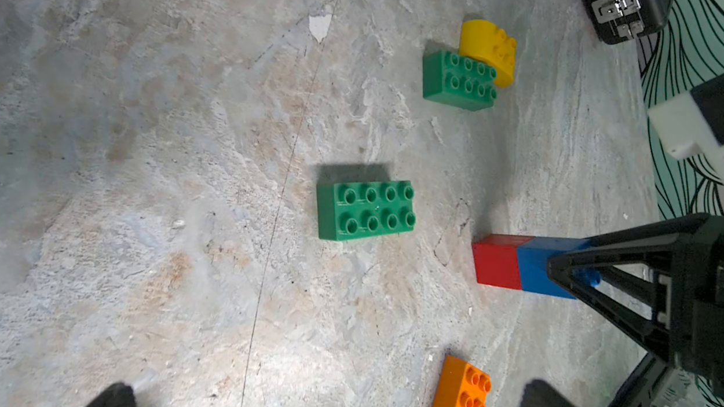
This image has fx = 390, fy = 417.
Operator: Figure out the distance from the fingertips to the yellow round-topped brick at (486, 44).
Robot: around 12.0 in
Operator: Distance between end-effector fingertips and the green brick at (362, 208)?
Robot: around 5.8 in
